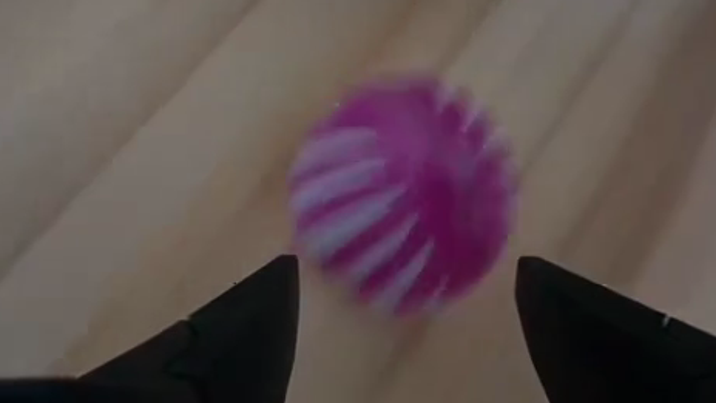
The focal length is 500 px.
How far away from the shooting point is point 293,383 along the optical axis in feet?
0.428

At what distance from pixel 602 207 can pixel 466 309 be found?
0.059m

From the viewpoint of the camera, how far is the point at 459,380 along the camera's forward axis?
14.0cm

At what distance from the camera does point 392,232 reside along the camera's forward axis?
0.340 ft

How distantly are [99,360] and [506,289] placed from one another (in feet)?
0.365

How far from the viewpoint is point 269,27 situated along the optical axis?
0.149 metres

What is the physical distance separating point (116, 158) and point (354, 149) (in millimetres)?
68

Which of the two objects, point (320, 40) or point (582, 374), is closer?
point (582, 374)

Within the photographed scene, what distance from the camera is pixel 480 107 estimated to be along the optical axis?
0.159 metres

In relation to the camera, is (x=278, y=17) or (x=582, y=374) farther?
(x=278, y=17)

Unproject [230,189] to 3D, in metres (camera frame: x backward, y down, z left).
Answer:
(-0.137, -0.003, 0.035)

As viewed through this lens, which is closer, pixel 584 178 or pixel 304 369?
pixel 304 369

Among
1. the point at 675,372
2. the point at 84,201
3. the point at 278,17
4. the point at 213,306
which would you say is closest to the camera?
the point at 675,372

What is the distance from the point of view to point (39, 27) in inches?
5.29

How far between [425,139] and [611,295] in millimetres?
47

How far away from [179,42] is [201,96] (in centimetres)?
1.7

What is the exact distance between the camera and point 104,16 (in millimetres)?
139

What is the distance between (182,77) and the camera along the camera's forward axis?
0.140m

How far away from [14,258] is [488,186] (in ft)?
0.375

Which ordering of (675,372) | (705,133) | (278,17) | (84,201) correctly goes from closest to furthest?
(675,372)
(84,201)
(278,17)
(705,133)

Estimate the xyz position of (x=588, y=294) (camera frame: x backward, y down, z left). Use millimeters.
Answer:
(-84, 16, -39)

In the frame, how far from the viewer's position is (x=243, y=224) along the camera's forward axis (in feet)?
0.445

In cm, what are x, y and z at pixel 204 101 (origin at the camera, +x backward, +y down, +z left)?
(-14.0, -2.8, 4.3)
